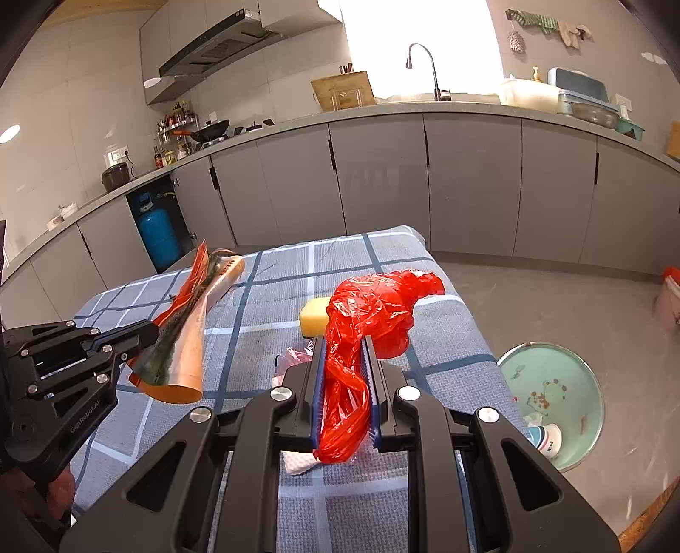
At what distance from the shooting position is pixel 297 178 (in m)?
1.248

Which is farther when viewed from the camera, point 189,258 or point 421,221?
point 189,258

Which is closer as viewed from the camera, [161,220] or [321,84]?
[321,84]

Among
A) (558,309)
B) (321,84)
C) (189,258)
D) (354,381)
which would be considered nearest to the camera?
(354,381)

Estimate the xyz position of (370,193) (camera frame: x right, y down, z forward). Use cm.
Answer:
(13.7, -39.6, 116.5)

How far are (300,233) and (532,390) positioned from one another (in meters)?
1.308

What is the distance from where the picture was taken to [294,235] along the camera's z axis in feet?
4.783

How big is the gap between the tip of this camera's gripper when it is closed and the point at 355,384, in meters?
0.035

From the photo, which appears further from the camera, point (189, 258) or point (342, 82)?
point (189, 258)

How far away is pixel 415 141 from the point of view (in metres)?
0.949

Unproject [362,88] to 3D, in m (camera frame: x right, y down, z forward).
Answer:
(0.127, -1.102, 1.222)

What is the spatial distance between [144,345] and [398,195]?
3.740 ft

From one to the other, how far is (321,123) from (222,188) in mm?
773

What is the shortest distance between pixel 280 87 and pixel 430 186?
4.337 ft

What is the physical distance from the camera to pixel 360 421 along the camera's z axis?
3.33 inches

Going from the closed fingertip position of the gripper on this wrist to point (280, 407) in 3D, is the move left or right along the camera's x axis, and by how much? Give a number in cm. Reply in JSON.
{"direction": "left", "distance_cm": 1.9}

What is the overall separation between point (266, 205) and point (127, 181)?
1.132m

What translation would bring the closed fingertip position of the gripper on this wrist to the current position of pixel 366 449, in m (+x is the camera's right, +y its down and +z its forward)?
(0.019, 0.100, 0.050)

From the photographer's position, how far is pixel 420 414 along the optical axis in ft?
0.219

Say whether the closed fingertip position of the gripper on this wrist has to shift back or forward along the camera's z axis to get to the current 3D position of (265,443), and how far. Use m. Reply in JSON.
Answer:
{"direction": "back", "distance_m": 0.073}

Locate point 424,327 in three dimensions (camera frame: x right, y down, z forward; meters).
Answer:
(0.095, 0.054, 0.284)

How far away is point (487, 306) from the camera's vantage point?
0.954 m

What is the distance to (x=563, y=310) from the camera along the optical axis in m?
0.808

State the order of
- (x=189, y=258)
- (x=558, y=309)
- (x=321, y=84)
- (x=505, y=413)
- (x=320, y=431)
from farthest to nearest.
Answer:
1. (x=189, y=258)
2. (x=321, y=84)
3. (x=558, y=309)
4. (x=505, y=413)
5. (x=320, y=431)

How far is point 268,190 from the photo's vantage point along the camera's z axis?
134.2cm

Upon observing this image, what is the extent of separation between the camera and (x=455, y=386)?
0.213 m

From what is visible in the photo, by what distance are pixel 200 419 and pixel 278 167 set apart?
136.4cm
